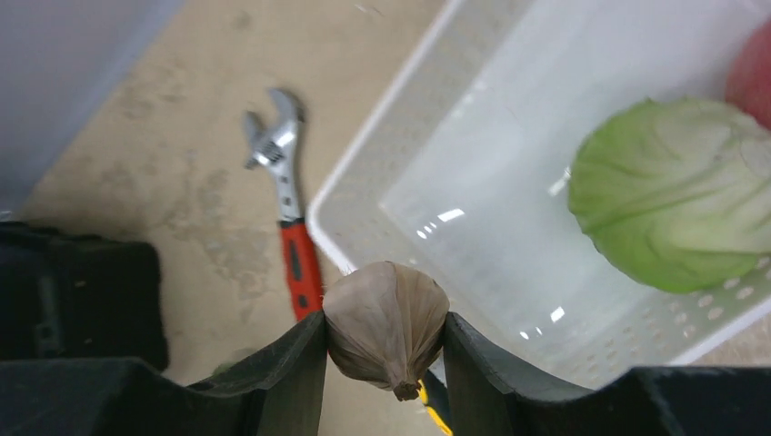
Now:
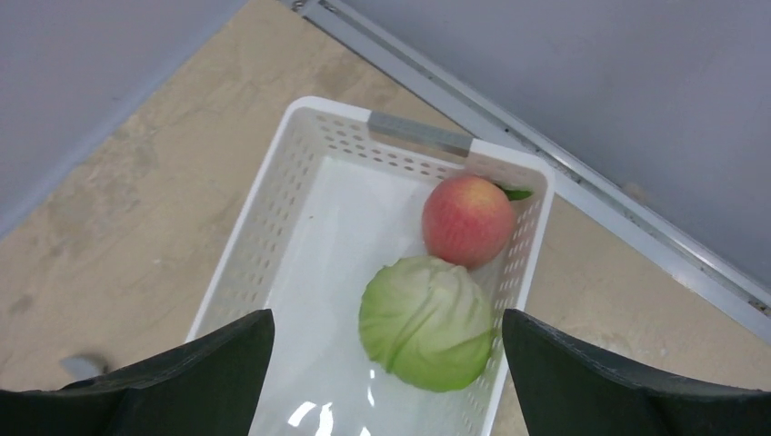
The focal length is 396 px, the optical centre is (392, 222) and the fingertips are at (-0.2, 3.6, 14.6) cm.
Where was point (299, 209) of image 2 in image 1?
out of view
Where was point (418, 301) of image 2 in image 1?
[689, 170]
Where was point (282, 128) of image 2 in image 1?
out of view
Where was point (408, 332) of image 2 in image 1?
[647, 206]
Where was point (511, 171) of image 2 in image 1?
out of view
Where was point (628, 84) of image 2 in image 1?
out of view
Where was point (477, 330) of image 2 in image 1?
[760, 245]
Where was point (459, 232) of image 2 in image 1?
out of view
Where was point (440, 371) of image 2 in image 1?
[663, 267]
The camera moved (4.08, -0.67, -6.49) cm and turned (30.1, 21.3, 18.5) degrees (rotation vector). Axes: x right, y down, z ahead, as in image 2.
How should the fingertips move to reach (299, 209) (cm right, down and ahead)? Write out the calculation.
Same point in image 1: out of view, so can't triangulate
Depth: about 36.7 cm
Right of the camera = (x - centre x) * depth / focal length = (299 - 392) * 36.7 / 396 = -8.6 cm
Down from the camera = (y - centre y) * depth / focal length = (209 - 222) * 36.7 / 396 = -1.2 cm
From the fingertips = (right, down, depth) - fingertips = (-8.6, -1.2, 36.7) - (-0.2, 3.6, 14.6) = (-8.4, -4.8, 22.1) cm
Between the fingers? no
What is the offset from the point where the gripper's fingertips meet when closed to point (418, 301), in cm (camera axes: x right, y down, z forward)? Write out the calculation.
Same point in image 1: (689, 170)
Lens distortion: small
Corrected for the turn = (689, 170) rotated by (-30.1, -21.3, -18.5) degrees = (511, 316)
Parallax in x = 511 - 418 = 93 px
Pixels from centre = 511 - 392 = 119 px
Depth = (focal length * move right - pixels from centre * move ahead) / parallax = (396 * 4.08 - 119 * (-6.49)) / 93 = (1615.68 - (-772.31)) / 93 = 2387.99 / 93 = 25.7 cm
Right of the camera = (x - centre x) * depth / focal length = (418 - 392) * 25.7 / 396 = 1.7 cm
Down from the camera = (y - centre y) * depth / focal length = (301 - 222) * 25.7 / 396 = 5.1 cm
From the fingertips = (right, down, depth) - fingertips = (1.7, 5.1, 25.7) - (-0.2, 3.6, 14.6) = (1.9, 1.5, 11.1) cm
Between the fingers? no
